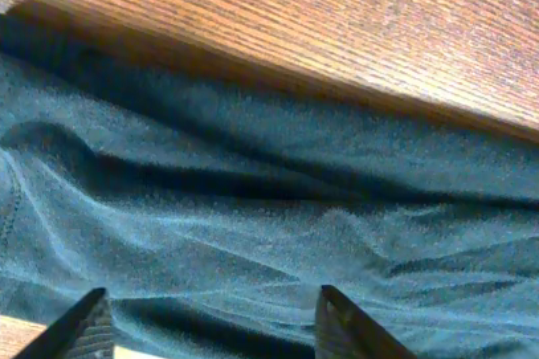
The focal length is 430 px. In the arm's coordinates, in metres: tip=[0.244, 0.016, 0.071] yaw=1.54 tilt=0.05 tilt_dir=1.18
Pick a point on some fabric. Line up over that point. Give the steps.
Fabric: at (256, 209)
Spot straight below the gripper: (207, 163)
Gap right in the picture ≈ 0.019 m
Gap up in the picture ≈ -0.016 m
Picture right, in the arm's axes = (cos(yaw), sin(yaw)) = (cos(1.54), sin(1.54)) = (0.031, 1.000)
Picture up, in the arm's axes = (-sin(yaw), cos(yaw)) = (-1.000, 0.031)
Move = gap right * picture right + gap up * picture up = 0.019 * (0.031, 1.000) + (-0.016) * (-1.000, 0.031) = (0.017, 0.019) m
New position = tip + move = (0.244, 0.016) + (0.017, 0.019) = (0.261, 0.035) m
Distance to move = sqrt(0.017^2 + 0.019^2) = 0.025 m
Lined up to begin with (within 0.02 m)? 0.025 >= 0.02, so no
